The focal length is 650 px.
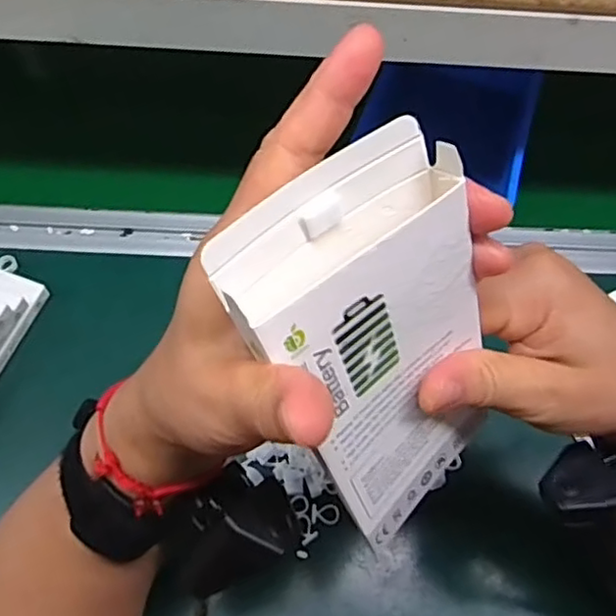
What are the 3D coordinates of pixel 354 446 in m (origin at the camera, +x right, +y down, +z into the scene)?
(0.016, 0.047, 0.220)

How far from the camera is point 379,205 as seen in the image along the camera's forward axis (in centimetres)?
19.6

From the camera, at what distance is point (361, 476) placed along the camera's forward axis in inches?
9.02

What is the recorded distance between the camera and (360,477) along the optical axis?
229 mm

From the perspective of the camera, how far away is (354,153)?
0.597 feet

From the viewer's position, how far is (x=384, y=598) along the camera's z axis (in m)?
0.413

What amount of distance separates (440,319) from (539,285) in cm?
4.3

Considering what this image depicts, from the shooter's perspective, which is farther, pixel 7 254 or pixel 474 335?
pixel 7 254

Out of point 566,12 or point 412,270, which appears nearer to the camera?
point 412,270

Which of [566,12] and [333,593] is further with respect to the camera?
[333,593]

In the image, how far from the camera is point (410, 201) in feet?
0.656

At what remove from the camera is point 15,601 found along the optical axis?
0.299 m

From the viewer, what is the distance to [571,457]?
279 millimetres

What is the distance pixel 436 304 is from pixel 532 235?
0.362 meters

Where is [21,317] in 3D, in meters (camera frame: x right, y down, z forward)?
(-0.205, 0.006, 0.469)

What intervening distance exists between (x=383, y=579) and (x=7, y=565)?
226mm

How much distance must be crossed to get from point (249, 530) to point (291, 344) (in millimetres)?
121

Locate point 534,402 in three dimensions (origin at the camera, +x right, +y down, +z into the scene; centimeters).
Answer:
(8.3, 3.5, 23.7)

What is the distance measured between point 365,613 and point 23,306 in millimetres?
312

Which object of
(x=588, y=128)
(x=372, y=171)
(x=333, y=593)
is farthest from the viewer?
(x=588, y=128)

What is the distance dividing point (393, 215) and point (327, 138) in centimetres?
3.1

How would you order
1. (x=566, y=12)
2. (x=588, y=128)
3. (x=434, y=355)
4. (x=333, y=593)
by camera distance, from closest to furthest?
(x=434, y=355) < (x=566, y=12) < (x=333, y=593) < (x=588, y=128)

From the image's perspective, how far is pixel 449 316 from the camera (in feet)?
0.732
